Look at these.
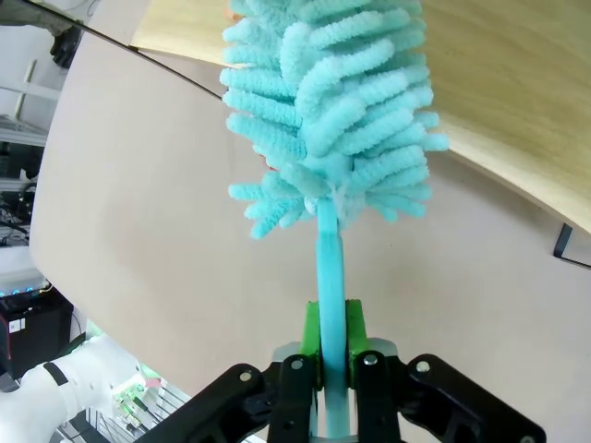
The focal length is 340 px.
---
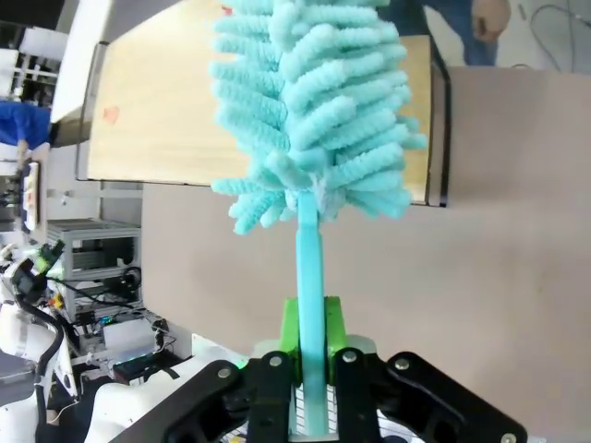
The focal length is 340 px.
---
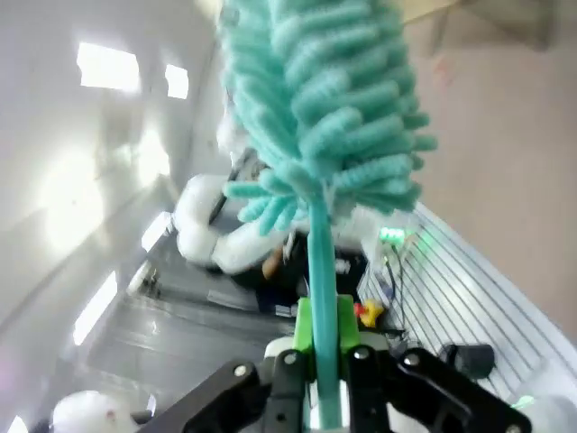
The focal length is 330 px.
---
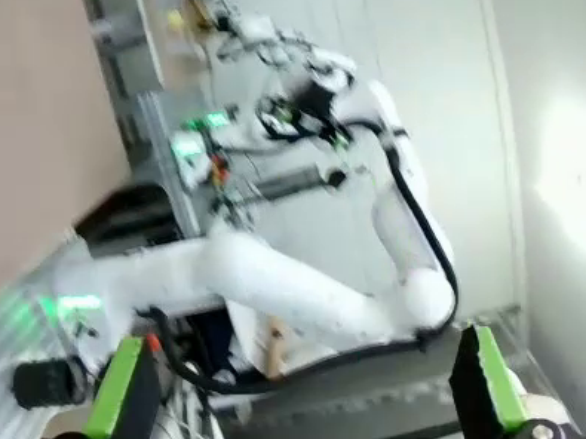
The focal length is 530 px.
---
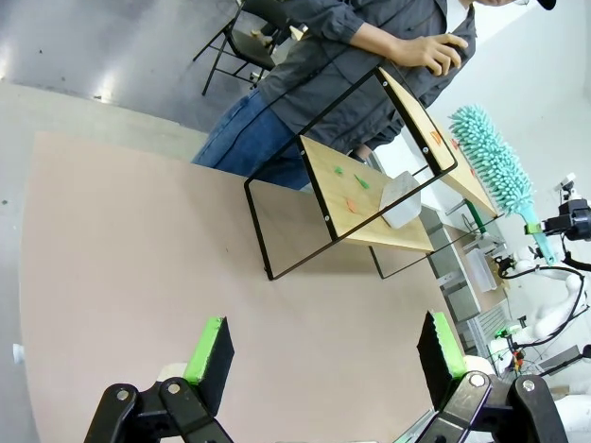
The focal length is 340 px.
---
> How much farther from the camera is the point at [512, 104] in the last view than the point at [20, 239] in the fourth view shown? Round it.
168 cm
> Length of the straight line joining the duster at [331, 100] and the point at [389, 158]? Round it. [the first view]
3 cm
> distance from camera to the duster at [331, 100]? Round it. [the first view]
11 cm
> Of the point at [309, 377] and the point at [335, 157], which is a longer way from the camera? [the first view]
the point at [335, 157]
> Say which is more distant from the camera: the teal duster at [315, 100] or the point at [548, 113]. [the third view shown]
the point at [548, 113]
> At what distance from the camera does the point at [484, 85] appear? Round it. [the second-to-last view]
298 cm
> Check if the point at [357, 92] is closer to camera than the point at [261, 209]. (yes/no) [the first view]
yes
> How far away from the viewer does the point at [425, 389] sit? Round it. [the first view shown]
9 cm
